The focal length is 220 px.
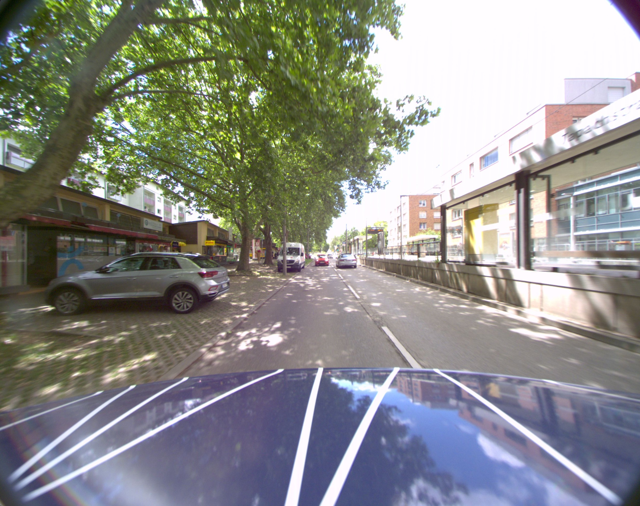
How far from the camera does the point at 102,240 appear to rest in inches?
448

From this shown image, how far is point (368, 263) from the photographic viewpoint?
23357 mm

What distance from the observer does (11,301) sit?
684 centimetres

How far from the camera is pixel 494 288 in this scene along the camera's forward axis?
6132 millimetres

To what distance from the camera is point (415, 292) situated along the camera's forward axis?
29.3 ft

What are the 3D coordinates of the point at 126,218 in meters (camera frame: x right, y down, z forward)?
(-11.64, -2.22, 13.45)

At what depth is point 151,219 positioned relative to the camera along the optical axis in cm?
1545

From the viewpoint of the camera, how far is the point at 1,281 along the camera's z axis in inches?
260

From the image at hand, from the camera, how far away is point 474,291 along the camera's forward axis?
694cm

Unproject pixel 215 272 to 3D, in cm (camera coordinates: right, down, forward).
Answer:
(-304, 50, 645)

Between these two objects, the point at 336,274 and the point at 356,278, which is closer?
the point at 356,278

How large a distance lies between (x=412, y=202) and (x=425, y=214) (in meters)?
4.26

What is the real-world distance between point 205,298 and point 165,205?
2514 inches

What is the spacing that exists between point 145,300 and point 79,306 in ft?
4.87

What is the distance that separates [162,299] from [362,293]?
6.66m

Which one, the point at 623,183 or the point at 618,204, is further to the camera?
the point at 623,183

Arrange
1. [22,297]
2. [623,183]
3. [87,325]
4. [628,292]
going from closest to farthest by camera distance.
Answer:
[628,292] < [87,325] < [22,297] < [623,183]

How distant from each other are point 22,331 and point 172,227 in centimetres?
1568

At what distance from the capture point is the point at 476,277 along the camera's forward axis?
268 inches

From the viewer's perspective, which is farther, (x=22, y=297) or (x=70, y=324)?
(x=22, y=297)

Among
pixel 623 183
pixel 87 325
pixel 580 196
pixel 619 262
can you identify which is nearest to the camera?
pixel 619 262

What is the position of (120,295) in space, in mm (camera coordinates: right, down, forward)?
(-4881, 972, 5457)

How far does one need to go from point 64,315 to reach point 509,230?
11.1 metres
